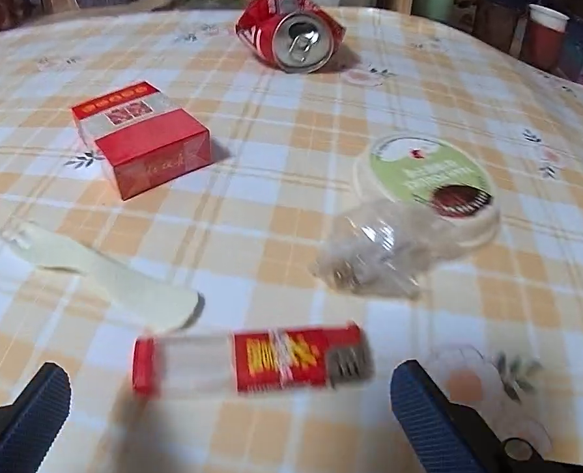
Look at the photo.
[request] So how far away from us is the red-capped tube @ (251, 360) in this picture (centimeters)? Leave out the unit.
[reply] 13.3
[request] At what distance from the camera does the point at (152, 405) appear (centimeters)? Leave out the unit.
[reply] 12.7
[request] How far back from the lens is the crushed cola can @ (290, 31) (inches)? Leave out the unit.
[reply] 11.6
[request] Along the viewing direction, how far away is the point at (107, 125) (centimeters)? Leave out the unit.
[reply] 20.5
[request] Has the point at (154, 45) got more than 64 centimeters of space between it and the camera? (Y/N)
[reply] N
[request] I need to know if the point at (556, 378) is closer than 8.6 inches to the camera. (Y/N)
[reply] Y
